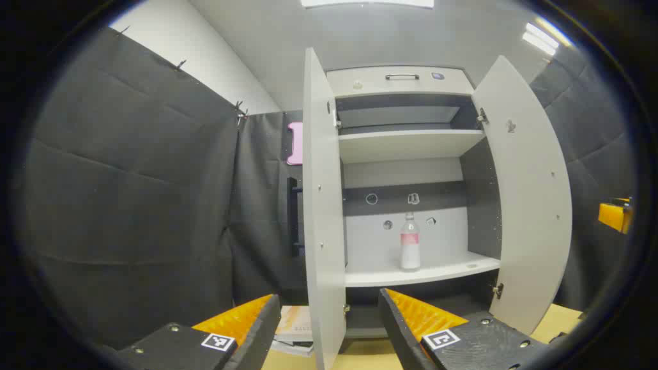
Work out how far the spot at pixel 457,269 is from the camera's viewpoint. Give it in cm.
48.2cm
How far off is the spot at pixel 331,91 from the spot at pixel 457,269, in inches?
28.9in
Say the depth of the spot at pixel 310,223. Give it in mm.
278mm
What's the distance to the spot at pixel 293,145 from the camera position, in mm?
1252mm
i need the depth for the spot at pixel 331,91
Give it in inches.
22.6in
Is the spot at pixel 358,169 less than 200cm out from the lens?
Yes
